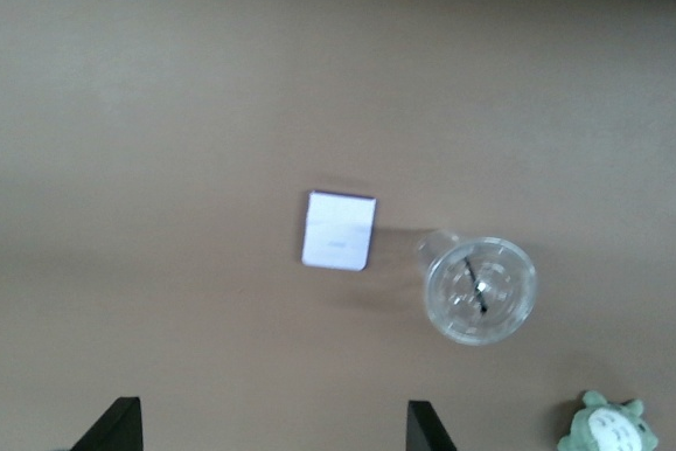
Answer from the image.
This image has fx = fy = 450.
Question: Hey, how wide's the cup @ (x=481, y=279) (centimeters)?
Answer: 10.1 cm

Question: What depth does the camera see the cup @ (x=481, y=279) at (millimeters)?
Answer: 402 mm

